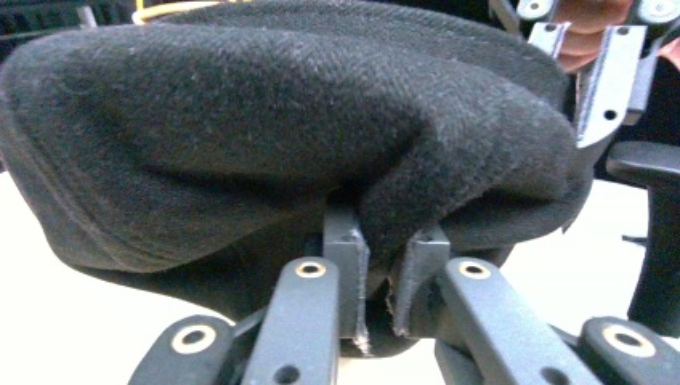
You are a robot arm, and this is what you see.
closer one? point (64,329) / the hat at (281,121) hat at (281,121)
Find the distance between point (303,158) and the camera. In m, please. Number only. 0.095
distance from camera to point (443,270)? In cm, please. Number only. 7.3
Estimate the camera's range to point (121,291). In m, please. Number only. 0.281
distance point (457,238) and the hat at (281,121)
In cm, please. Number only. 6.0
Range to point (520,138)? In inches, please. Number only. 3.5
